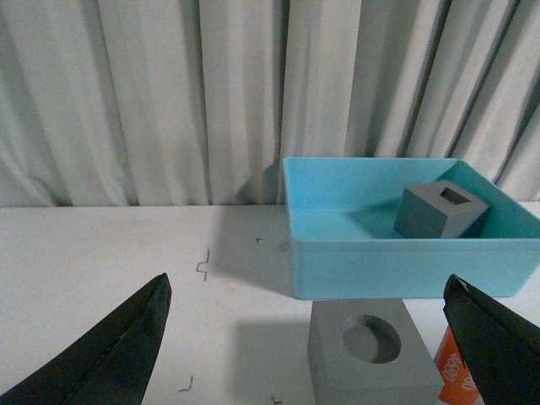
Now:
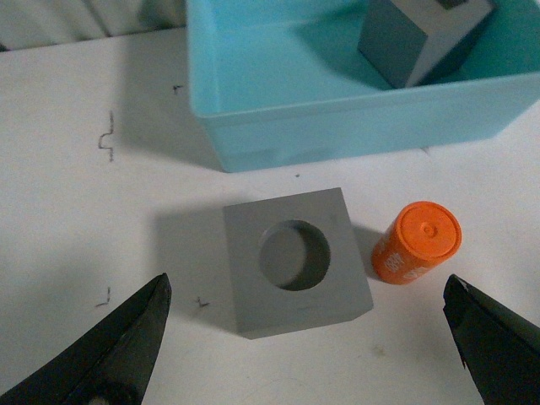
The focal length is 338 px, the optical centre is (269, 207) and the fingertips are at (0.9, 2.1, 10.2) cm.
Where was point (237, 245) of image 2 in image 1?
[325, 327]
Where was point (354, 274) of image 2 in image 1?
[422, 357]
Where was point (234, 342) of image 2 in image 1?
out of view
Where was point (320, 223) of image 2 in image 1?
[389, 318]
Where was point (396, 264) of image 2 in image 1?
[454, 368]
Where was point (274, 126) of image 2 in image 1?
[346, 256]
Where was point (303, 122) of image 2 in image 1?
[367, 256]
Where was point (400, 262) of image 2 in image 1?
[457, 365]
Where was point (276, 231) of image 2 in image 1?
[354, 325]
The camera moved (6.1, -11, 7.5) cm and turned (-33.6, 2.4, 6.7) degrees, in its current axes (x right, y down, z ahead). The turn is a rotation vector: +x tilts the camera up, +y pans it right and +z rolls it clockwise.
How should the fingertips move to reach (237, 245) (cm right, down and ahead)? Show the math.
Same point in image 1: (325, 327)
Lens distortion: small
Corrected for the turn = (325, 327) rotated by (33.6, -2.4, -6.7) degrees = (311, 116)
Disparity in y = 116 - 245 = -129 px
Pixels from centre = 116 - 207 = -91 px
Depth = (focal length · move down - pixels from centre · move ahead) / disparity = (338 · (-11) - (-91) · 7.5) / (-129) = (-3718 - (-682.5)) / (-129) = -3035.5 / (-129) = 23.5 cm
Right of the camera = (x - centre x) · depth / focal length = (237 - 269) · 23.5 / 338 = -2.2 cm
Down from the camera = (y - centre y) · depth / focal length = (245 - 207) · 23.5 / 338 = 2.6 cm
From the fingertips = (right, down, depth) - fingertips = (-2.2, 2.6, 23.5) - (0.9, 2.1, 10.2) = (-3.1, 0.5, 13.3) cm
Would closing now pinch that exact spot? no
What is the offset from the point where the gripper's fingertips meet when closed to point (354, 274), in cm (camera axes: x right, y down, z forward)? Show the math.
Same point in image 1: (422, 357)
Lens distortion: small
Corrected for the turn = (422, 357) rotated by (33.6, -2.4, -6.7) degrees = (400, 133)
Disparity in y = 133 - 274 = -141 px
Pixels from centre = 133 - 207 = -74 px
Depth = (focal length · move down - pixels from centre · move ahead) / disparity = (338 · (-11) - (-74) · 7.5) / (-141) = (-3718 - (-555)) / (-141) = -3163 / (-141) = 22.4 cm
Right of the camera = (x - centre x) · depth / focal length = (354 - 269) · 22.4 / 338 = 5.6 cm
Down from the camera = (y - centre y) · depth / focal length = (274 - 207) · 22.4 / 338 = 4.4 cm
From the fingertips = (right, down, depth) - fingertips = (5.6, 4.4, 22.4) - (0.9, 2.1, 10.2) = (4.7, 2.3, 12.2) cm
Would closing now pinch that exact spot? no
